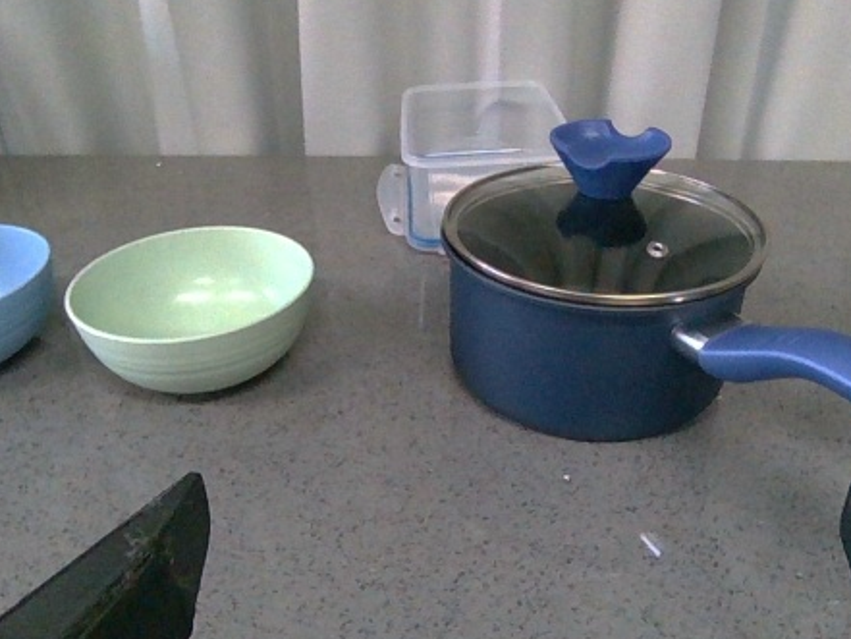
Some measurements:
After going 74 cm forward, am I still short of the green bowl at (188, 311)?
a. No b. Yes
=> a
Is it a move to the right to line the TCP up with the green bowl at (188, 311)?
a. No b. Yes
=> a
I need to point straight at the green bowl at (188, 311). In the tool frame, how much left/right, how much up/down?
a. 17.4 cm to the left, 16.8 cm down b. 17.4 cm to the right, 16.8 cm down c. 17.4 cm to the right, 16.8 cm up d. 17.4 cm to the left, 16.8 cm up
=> a
